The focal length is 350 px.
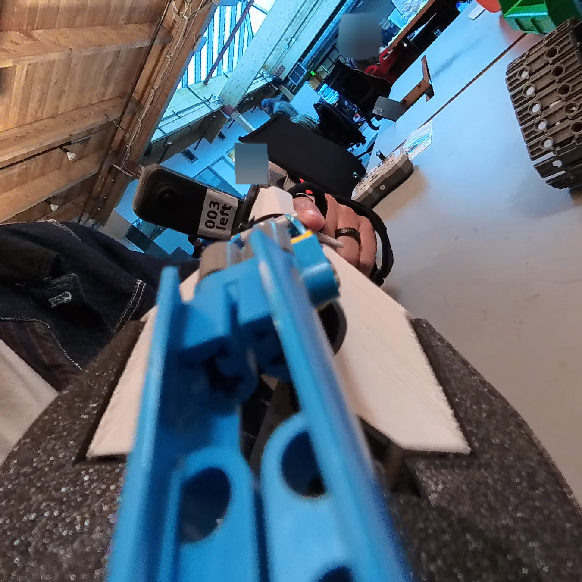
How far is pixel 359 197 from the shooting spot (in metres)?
0.546

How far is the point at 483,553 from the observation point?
4.8cm

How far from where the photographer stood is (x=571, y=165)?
0.215 meters

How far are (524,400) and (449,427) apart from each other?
0.128 meters

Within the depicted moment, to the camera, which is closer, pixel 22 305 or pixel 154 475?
pixel 154 475

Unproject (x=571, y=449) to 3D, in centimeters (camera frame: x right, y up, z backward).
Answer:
(10.8, -6.1, -14.0)

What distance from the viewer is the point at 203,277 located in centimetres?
8.6

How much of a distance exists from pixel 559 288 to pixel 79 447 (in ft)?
0.744

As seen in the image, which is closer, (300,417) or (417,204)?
(300,417)

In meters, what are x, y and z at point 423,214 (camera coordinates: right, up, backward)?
(0.148, 0.087, -0.393)

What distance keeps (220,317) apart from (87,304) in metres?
0.385

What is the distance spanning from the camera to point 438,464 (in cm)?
6.2

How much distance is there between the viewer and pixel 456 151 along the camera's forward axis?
0.442 meters

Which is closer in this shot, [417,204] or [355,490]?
[355,490]

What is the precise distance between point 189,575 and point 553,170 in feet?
0.900

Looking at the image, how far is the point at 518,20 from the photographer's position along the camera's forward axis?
45.9 cm

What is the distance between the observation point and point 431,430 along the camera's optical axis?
0.221 feet

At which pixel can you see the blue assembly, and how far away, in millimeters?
(241,362), 76 millimeters

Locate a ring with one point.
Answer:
[347, 232]
